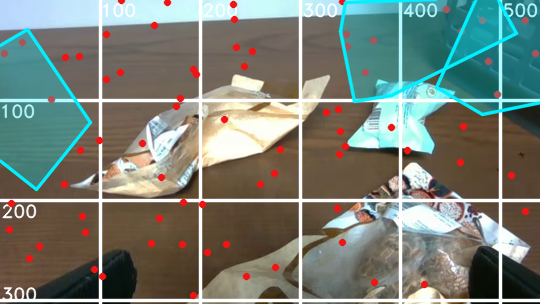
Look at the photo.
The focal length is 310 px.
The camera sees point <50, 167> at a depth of 32 cm.
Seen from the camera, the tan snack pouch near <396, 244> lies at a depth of 20 cm.
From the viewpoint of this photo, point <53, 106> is 40 cm away.
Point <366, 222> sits 25 cm from the camera.
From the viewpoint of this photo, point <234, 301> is 20 cm away.
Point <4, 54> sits 51 cm from the camera.
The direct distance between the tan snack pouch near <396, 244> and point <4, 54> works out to 63 cm.
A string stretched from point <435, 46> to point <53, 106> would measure 54 cm.
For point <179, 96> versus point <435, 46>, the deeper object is point <435, 46>.
